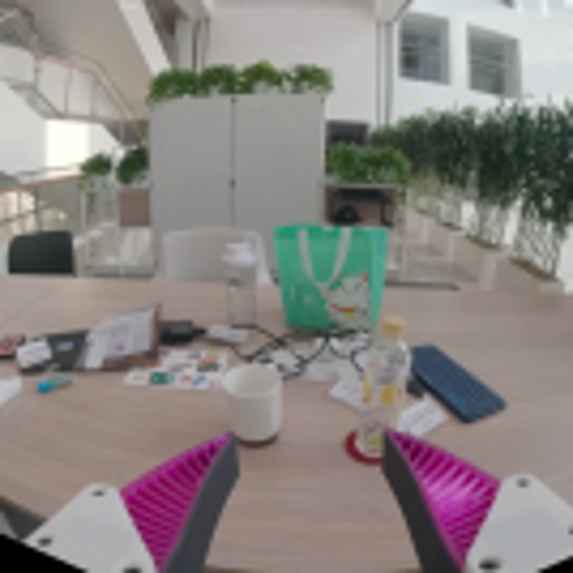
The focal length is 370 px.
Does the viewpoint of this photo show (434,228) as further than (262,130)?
Yes

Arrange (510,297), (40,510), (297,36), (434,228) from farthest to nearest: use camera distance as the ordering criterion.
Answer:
(297,36)
(434,228)
(510,297)
(40,510)

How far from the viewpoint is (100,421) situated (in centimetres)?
57.7

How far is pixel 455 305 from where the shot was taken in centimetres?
109.4

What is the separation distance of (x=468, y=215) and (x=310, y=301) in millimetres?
3894

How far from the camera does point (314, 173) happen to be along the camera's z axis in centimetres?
309.4

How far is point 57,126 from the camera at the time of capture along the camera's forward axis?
4.226 m

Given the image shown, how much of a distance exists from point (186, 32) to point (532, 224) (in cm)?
766.6

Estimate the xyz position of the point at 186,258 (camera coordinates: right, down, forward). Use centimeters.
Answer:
(-37.6, -10.4, 136.5)

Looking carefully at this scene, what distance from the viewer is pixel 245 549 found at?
0.365 metres

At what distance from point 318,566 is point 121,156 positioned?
3.751m

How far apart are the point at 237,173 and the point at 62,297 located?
88.01 inches

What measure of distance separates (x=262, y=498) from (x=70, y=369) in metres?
0.524

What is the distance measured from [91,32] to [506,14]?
22.460 ft

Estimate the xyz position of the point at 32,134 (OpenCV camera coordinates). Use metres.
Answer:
(-3.349, -1.968, 3.688)

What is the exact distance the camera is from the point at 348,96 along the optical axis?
22.621 feet

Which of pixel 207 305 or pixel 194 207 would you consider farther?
pixel 194 207

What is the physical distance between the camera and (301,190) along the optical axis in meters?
3.135

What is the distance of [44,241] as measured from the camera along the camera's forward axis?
5.499 ft

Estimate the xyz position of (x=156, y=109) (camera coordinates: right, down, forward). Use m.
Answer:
(-1.181, -1.573, 2.922)

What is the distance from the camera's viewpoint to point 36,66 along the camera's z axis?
3.632 meters

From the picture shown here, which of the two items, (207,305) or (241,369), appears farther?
(207,305)

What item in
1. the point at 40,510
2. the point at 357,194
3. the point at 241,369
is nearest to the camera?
the point at 40,510
